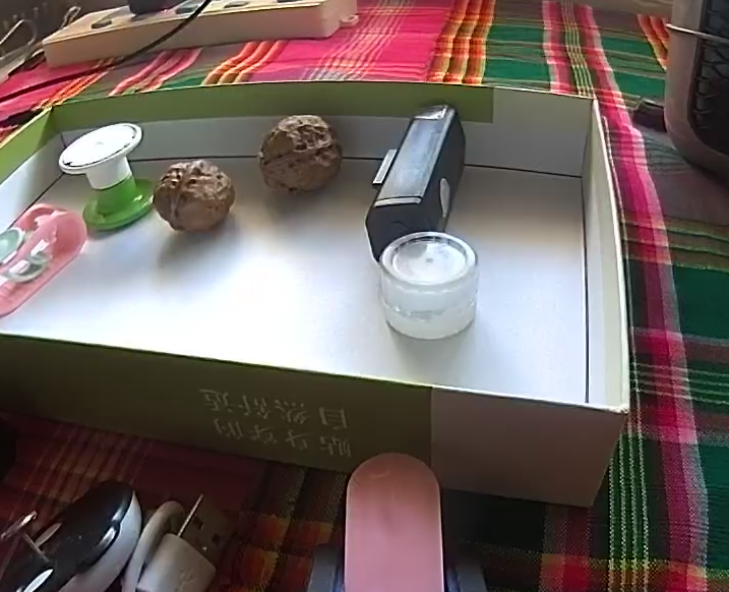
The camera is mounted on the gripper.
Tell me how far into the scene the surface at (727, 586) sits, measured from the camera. Approximately 10.9 centimeters
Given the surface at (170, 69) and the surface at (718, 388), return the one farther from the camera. The surface at (170, 69)
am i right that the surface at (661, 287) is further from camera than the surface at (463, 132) No
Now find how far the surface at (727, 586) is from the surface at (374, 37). Approximately 37.7 centimeters
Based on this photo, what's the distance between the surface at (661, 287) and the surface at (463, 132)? Approximately 9.1 centimeters
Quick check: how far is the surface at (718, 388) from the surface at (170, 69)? Approximately 37.6 centimeters
